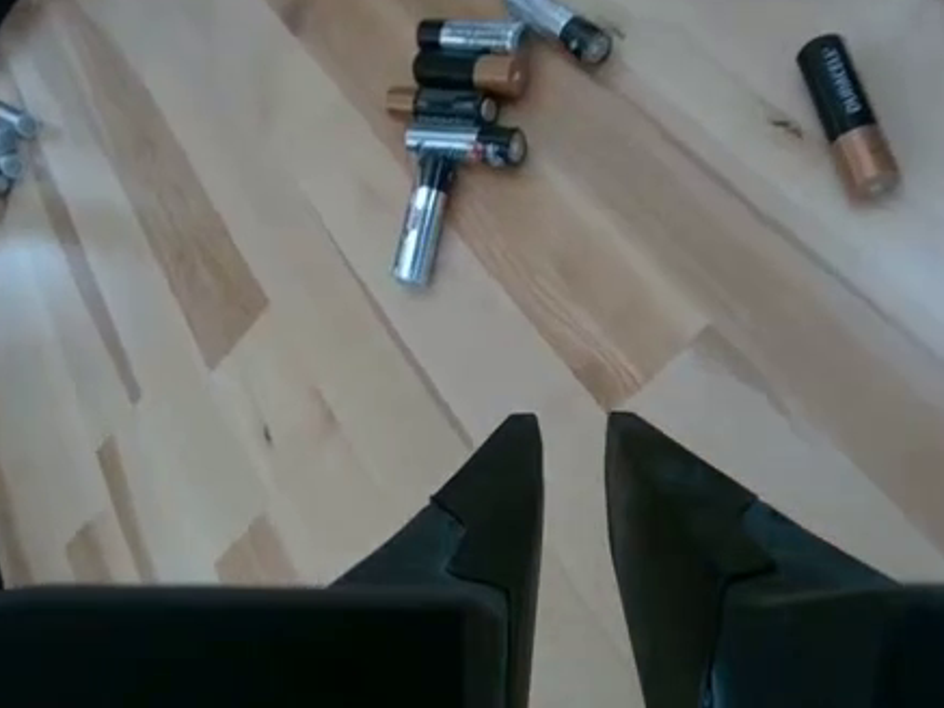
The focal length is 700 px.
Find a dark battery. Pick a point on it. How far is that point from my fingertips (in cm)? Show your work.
Where the fingertips would meet: at (568, 449), depth ~ 10.9 cm
Dark battery: at (862, 152), depth ~ 19.2 cm
Forward = object depth - fingertip depth = 19.2 - 10.9 = 8.3 cm
Right of the fingertips ~ 9.0 cm
Down from the fingertips ~ -6.8 cm
Distance = sqrt(forward**2 + right**2 + down**2) = sqrt(8.3**2 + 9.0**2 + (-6.8)**2) = 14.0 cm
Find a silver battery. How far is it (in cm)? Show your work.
Location: (415, 255)
Opposite edges: (408, 286), (440, 154)
Span in pixels = sqrt((440 - 408)**2 + (286 - 154)**2) = 136 px
Actual span ~ 5.3 cm
Distance from the camera = focal length * actual span / span in pixels = 700 * 5.3 / 136 = 27.3 cm
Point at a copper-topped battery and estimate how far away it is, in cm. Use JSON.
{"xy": [450, 72], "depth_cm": 27.2}
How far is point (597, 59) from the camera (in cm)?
24.8
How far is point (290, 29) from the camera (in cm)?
34.8
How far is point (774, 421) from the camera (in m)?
0.199
